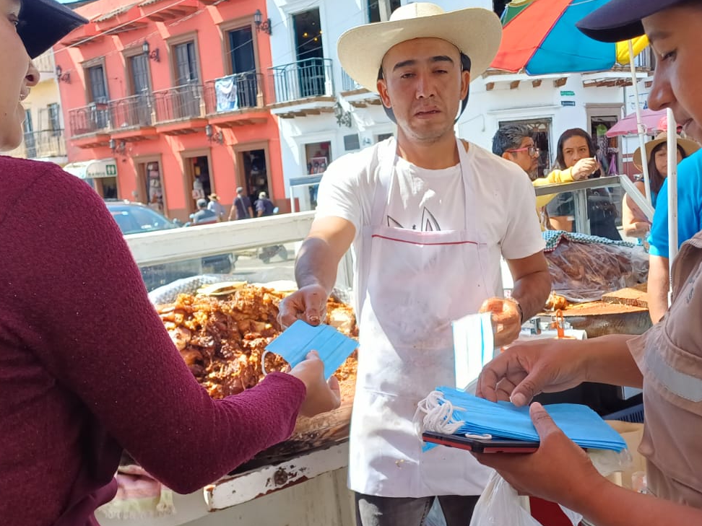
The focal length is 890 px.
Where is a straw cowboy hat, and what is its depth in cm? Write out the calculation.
Position in the image: (417, 26)
Endpoints: (338, 50), (502, 26)
Size in pixels = sqrt((502 - 338)^2 + (50 - 26)^2) = 166 px
Physical size: about 33.2 cm
Depth = focal length * physical size / size in pixels = 890 * 33.2 / 166 = 178.0 cm
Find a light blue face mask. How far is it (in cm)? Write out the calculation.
Position in the image: (513, 421)
Endpoints: (419, 407), (622, 436)
Size in pixels = sqrt((622 - 419)^2 + (436 - 407)^2) = 205 px
Physical size: about 24.8 cm
Depth = focal length * physical size / size in pixels = 890 * 24.8 / 205 = 107.7 cm
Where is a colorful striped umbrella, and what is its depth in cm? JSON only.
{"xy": [557, 21], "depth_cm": 452.3}
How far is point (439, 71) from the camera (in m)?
1.758
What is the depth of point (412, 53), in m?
1.763
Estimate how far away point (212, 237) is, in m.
2.321
